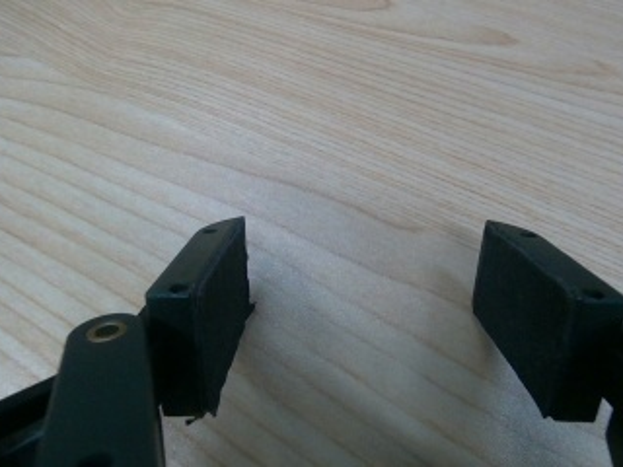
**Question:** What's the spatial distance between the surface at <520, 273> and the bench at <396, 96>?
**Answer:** They're about 8.8 cm apart.

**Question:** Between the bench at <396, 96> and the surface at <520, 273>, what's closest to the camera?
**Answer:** The surface at <520, 273> is closer.

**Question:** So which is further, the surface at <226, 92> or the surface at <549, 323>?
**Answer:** I'd go with the surface at <226, 92>.

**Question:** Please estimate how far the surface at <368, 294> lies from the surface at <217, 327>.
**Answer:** 4.7 cm or so.

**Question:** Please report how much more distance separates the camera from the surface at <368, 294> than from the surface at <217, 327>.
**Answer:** It's 3.6 cm farther away.

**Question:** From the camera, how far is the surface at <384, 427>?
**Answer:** 9.4 cm.

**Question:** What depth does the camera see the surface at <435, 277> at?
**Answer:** Maybe 11.1 cm.

